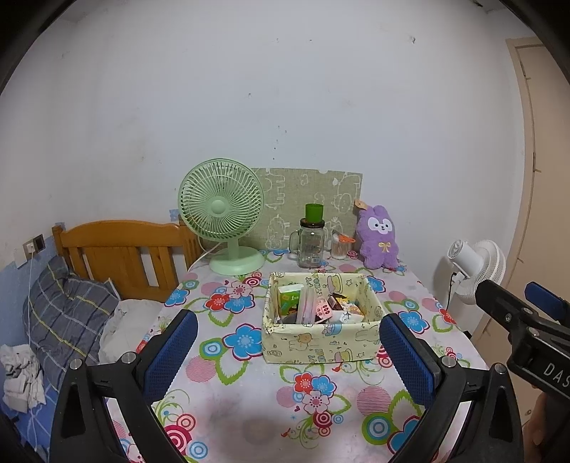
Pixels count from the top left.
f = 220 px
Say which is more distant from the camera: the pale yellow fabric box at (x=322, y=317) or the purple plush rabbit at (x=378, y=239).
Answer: The purple plush rabbit lies farther out.
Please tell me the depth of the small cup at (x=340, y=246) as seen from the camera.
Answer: It's 69.2 centimeters away.
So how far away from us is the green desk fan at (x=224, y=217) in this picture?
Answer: 50.0 centimeters from the camera.
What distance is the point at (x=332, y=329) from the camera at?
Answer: 29.5 centimeters or so.
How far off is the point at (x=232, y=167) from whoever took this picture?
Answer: Depth: 46.4 centimeters.
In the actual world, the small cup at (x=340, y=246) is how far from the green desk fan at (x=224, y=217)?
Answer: approx 37.7 centimeters
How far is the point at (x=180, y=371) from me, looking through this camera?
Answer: Its depth is about 29.9 centimeters.
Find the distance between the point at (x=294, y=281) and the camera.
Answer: The depth is 43.3 centimeters.
